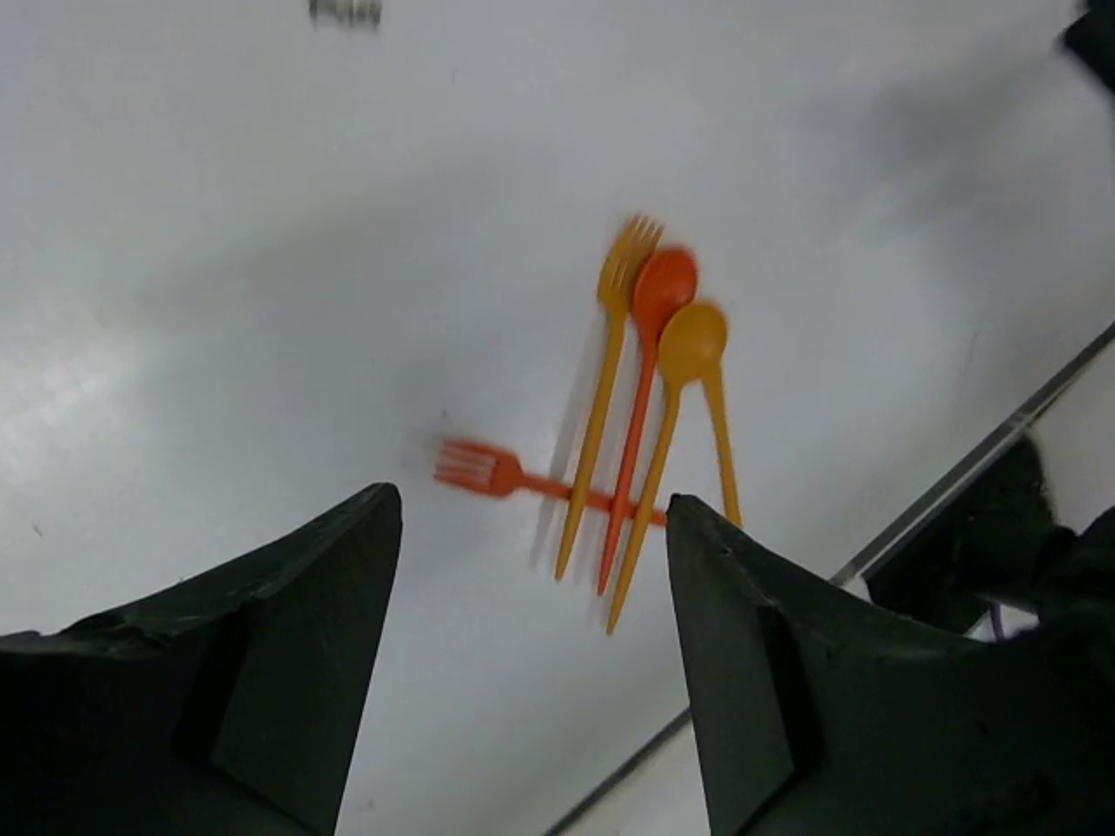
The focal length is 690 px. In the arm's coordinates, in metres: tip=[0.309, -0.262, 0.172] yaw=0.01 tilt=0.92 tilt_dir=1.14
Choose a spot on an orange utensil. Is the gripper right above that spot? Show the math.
Orange utensil: at (668, 277)
Where the gripper would land: (361, 437)
Error right in the picture ≈ 0.145 m
Error up in the picture ≈ 0.075 m
Picture right, in the arm's axes = (cos(yaw), sin(yaw)) = (cos(0.01), sin(0.01)) = (1.000, 0.010)
Picture up, in the arm's axes = (-sin(yaw), cos(yaw)) = (-0.010, 1.000)
Move = error right × picture right + error up × picture up = 0.145 × (1.000, 0.010) + 0.075 × (-0.010, 1.000) = (0.144, 0.076) m
Goal = tip + move = (0.309, -0.262) + (0.144, 0.076) = (0.453, -0.186) m
Length of the move = √(0.144² + 0.076²) = 0.163 m
Lined up (within 0.02 m)? 0.163 ≥ 0.02, so no
